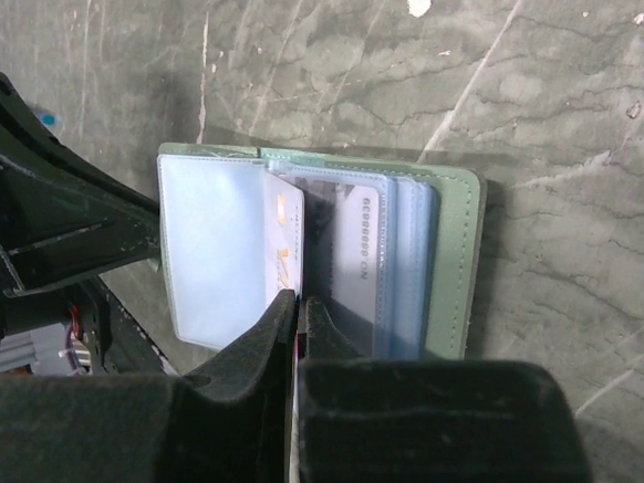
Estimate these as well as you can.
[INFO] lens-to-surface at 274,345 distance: 0.097 m.
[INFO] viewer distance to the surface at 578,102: 0.100 m.
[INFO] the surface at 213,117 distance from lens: 0.210 m.
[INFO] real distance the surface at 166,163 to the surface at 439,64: 0.128 m.
